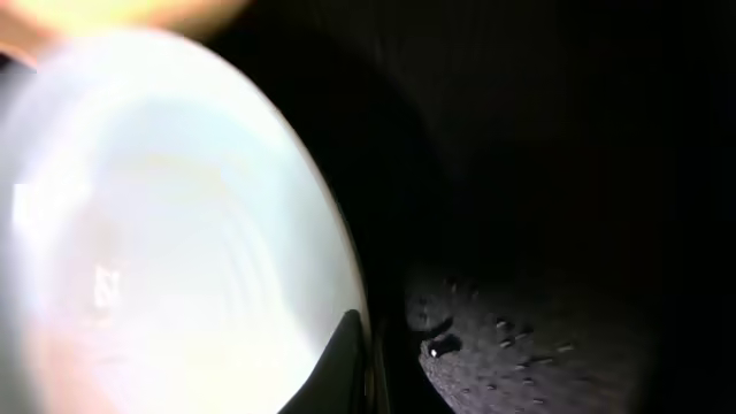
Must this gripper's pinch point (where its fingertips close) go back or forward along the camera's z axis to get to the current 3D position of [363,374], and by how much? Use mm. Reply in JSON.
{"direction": "back", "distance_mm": 29}

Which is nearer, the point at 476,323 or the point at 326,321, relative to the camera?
the point at 326,321

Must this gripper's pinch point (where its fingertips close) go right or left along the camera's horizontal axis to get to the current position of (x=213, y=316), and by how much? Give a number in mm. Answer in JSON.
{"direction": "left", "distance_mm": 44}

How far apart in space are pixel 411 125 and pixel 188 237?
83 millimetres

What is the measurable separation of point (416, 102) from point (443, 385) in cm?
10.1

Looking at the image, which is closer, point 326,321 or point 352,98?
point 326,321

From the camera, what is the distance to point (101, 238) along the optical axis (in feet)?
0.390

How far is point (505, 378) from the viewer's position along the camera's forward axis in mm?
126

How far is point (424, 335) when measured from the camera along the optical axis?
0.437 ft

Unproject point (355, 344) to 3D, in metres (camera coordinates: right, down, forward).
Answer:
(-0.002, 0.028, 0.074)

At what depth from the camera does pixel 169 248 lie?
0.112 metres

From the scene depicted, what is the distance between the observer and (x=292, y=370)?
0.339 ft

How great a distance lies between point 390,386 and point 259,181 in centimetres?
6.7

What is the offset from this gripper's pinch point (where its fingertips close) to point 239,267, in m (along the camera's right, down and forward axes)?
(-0.035, -0.017, 0.011)

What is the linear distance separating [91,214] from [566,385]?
0.165 meters

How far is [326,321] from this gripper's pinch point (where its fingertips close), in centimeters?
1.2

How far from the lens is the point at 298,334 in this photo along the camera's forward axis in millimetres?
102

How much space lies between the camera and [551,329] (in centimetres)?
12.2

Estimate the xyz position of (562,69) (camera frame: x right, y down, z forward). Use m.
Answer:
(0.065, -0.045, 0.121)

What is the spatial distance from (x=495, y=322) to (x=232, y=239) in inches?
3.54

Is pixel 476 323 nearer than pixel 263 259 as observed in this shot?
No

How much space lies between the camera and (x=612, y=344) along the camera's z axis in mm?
118

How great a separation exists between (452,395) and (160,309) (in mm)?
101

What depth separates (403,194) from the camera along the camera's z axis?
13.5 centimetres

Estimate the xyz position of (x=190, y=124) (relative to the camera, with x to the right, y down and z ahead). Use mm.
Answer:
(-52, -24, 111)
